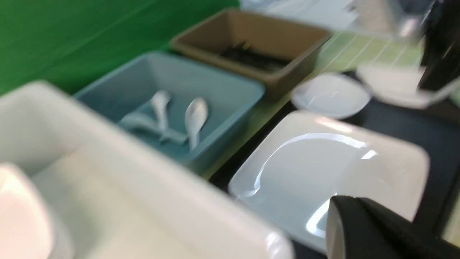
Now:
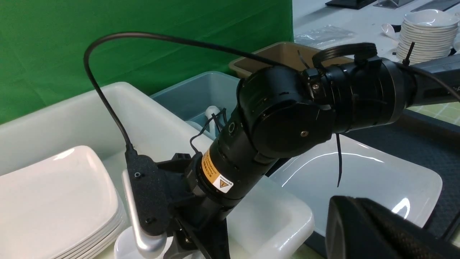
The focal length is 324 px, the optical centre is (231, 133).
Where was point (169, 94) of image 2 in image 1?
[102, 86]
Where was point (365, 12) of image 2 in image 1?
out of view
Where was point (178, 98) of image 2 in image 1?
[115, 88]
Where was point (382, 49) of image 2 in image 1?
[339, 2]
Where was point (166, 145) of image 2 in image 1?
[101, 160]
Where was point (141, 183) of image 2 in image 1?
out of view
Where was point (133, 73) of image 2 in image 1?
[49, 69]
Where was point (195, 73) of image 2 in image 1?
[131, 57]
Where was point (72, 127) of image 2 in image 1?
out of view
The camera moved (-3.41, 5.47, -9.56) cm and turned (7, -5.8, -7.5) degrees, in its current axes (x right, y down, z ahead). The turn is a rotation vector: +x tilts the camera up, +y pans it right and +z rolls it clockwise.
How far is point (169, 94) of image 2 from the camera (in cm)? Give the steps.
Same point in image 1: (102, 86)
Lens distortion: small
Without the rotation = (102, 86) rotated by (-7, 5.8, 7.5) degrees = (144, 113)
Disparity in x = 144 − 169 = -25 px
Pixels from centre = 144 − 231 = -87 px
Depth = (focal length × move right − pixels from centre × move ahead) ÷ disparity = (324 × (-3.41) − (-87) × (-9.56)) ÷ (-25) = (-1104.84 − 831.72) ÷ (-25) = -1936.56 ÷ (-25) = 77.5 cm
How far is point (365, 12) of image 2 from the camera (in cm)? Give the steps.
Same point in image 1: out of view, so can't triangulate
Depth by eye ≈ 140.3 cm
